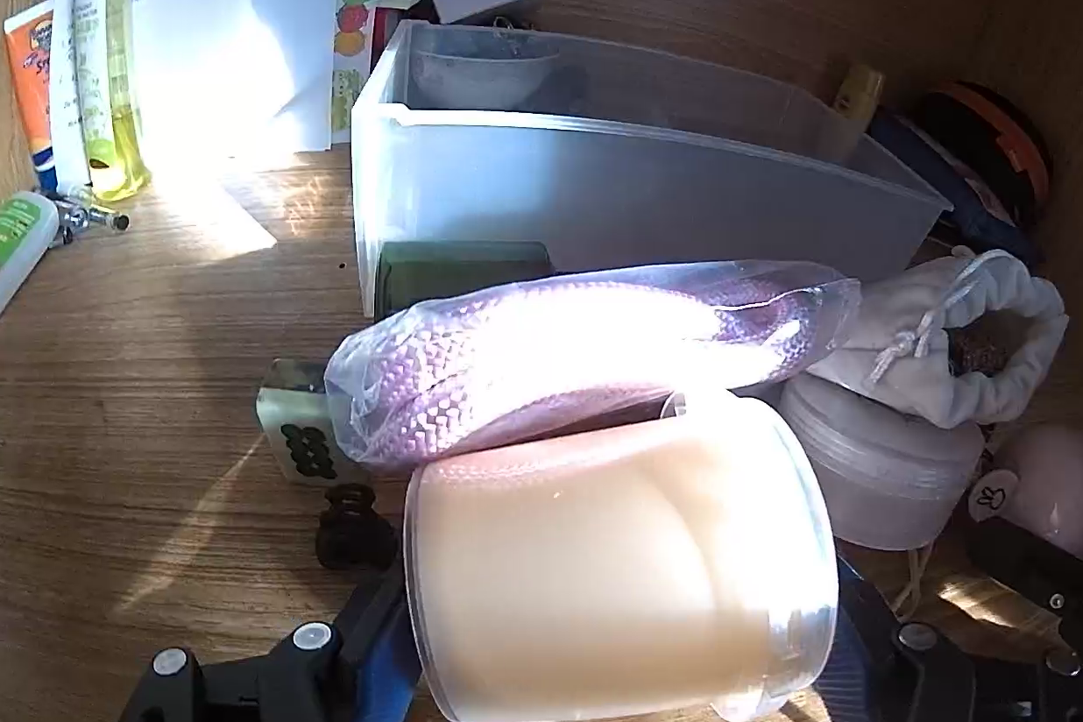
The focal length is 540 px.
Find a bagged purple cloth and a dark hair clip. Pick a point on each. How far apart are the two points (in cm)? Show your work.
Bagged purple cloth: at (583, 358), depth ≈ 9.2 cm
Dark hair clip: at (355, 525), depth ≈ 11.4 cm
Difference in the image plane ≈ 6.7 cm
Depth difference = 11.4 − 9.2 = 2.2 cm
Distance = √(difference in the image plane² + depth difference²) = √(6.7² + 2.2²) = 7.1 cm
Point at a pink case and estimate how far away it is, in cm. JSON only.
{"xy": [1056, 490], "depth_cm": 12.1}
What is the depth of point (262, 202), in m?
0.216
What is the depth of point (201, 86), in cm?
20.1
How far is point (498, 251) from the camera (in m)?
0.157
